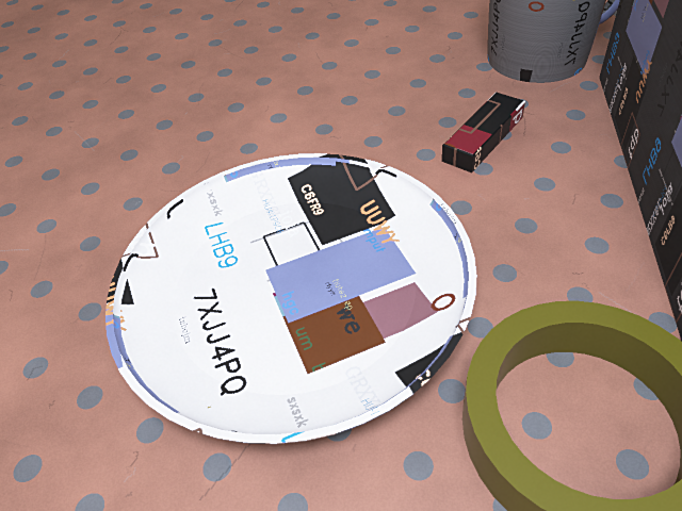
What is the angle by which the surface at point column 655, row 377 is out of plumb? 0 deg
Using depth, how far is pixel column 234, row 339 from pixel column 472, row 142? 189 mm
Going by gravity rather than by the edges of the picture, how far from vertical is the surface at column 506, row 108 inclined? 90 deg
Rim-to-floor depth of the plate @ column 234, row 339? 14 mm
